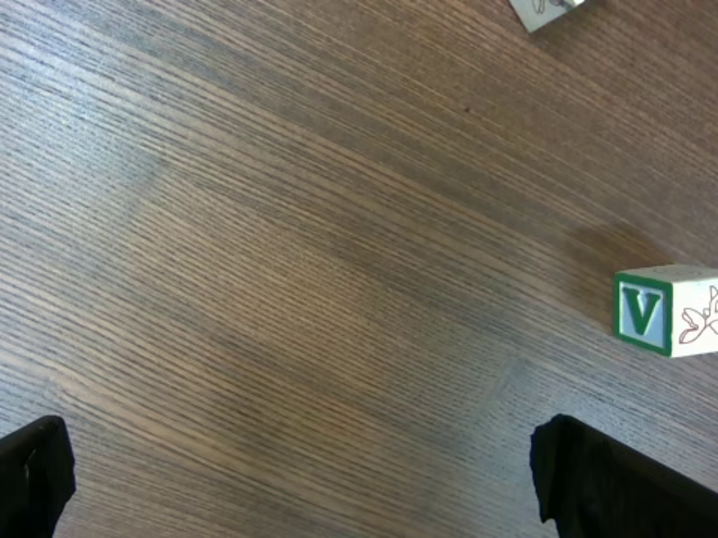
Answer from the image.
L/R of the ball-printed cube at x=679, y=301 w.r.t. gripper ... right
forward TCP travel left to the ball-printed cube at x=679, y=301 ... 8.4 cm
